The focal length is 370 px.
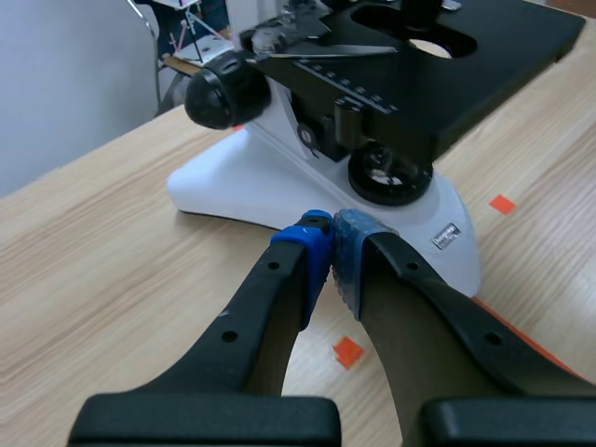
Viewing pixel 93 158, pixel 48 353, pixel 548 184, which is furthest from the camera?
pixel 93 158

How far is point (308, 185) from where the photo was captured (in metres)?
0.308

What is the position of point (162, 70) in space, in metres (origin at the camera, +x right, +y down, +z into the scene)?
(-0.467, -0.539, 1.225)

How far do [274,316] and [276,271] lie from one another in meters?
0.015

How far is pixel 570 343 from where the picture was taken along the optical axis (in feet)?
0.909

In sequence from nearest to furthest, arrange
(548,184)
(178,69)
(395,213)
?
(395,213)
(548,184)
(178,69)

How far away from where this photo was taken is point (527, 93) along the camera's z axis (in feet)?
1.520

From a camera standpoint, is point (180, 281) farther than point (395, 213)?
Yes

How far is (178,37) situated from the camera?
1.171 metres

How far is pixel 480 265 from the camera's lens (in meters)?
0.321

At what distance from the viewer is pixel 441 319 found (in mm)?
75

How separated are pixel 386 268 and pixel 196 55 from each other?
1251mm

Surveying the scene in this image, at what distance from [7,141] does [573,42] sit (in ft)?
4.193

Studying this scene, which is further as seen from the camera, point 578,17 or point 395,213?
point 395,213

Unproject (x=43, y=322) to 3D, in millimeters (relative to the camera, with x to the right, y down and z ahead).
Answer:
(-229, 82, 321)

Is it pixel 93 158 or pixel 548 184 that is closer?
pixel 548 184

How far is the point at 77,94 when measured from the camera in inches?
46.52

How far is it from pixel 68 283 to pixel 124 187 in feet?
0.406

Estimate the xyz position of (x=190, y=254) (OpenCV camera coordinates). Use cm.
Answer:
(-10.7, 2.4, 35.3)

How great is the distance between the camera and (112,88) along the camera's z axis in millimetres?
1304

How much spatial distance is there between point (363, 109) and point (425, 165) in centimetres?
3.7

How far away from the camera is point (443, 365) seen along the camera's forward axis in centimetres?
7.4

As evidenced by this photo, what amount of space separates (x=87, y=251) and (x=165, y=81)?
1.119 meters
